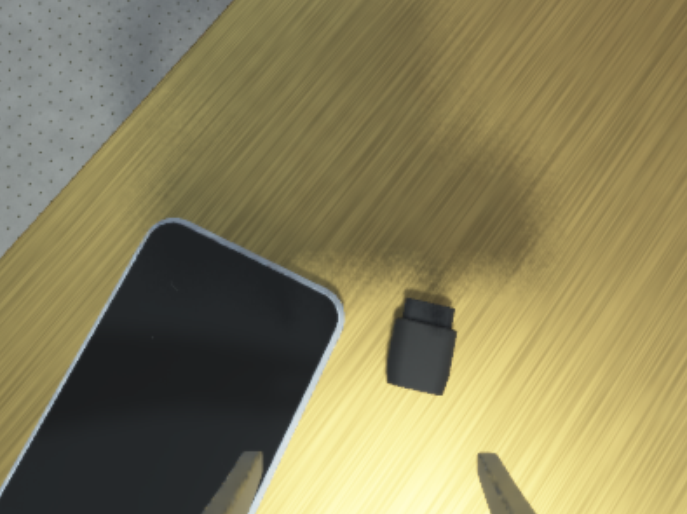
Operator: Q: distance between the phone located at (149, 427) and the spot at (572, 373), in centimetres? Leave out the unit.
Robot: 14.2
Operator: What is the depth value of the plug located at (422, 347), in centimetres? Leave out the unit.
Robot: 17.6
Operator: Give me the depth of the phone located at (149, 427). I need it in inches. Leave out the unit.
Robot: 7.1
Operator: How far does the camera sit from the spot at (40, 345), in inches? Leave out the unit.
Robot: 7.7
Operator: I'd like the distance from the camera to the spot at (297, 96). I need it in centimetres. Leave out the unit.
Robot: 19.9
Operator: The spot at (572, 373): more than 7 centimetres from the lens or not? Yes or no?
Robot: yes
